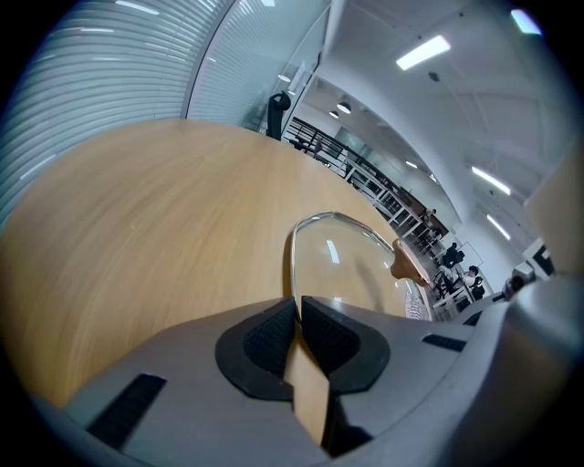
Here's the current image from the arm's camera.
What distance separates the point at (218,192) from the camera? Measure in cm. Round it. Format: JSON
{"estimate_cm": 17}
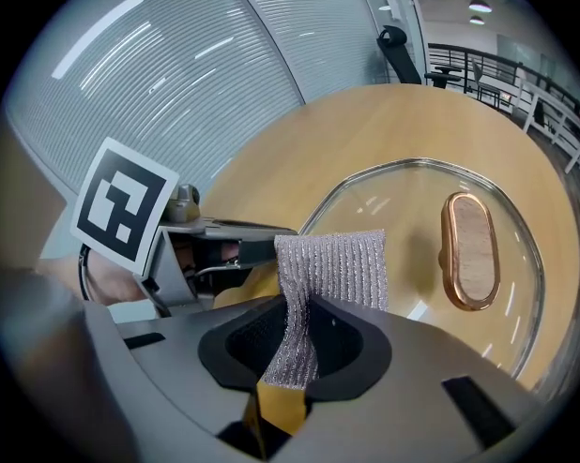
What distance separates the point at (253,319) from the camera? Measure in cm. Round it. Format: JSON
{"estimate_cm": 7}
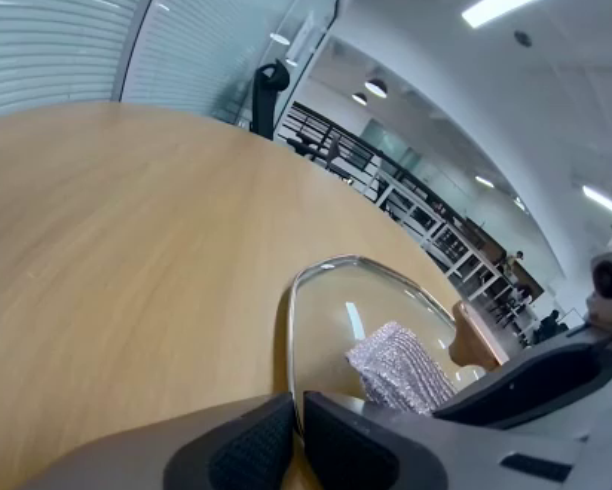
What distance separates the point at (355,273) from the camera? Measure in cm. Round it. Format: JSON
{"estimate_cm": 25}
